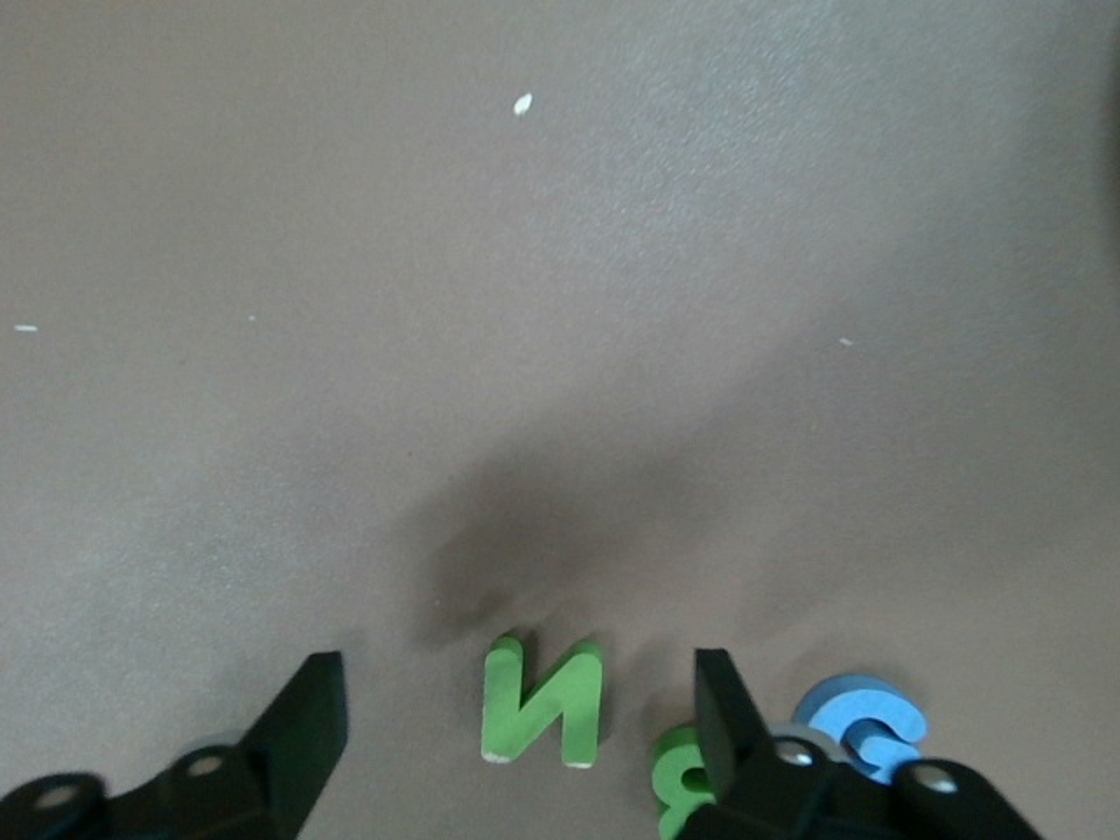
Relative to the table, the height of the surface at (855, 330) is 0 cm.
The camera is 17 cm above the table.
